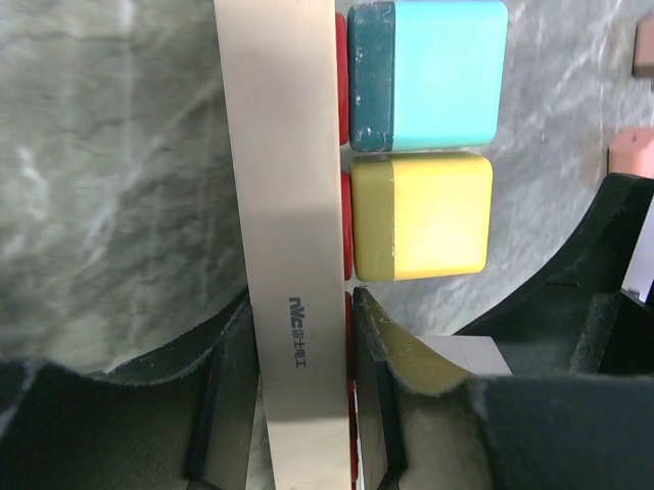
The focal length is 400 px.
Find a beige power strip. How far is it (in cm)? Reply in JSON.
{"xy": [278, 43], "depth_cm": 9.5}
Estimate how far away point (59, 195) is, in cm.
11.3
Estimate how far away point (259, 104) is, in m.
0.099
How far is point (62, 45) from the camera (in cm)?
10.5
